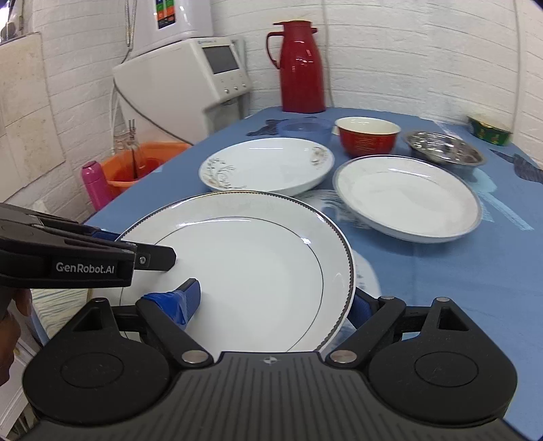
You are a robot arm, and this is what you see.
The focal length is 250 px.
Q: Pixel (244,271) to pixel (450,151), how far? In centimeters, please.
A: 38.7cm
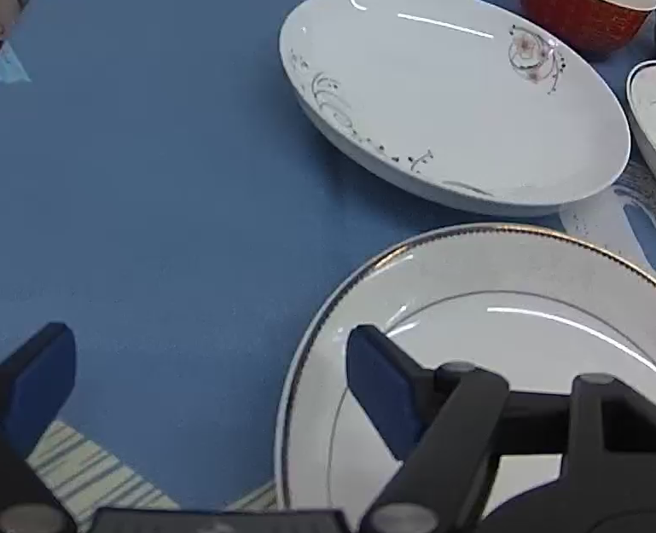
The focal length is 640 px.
Q: Pixel (577,107) to pixel (169,325), how far? In centimeters, please.
A: 24.3cm
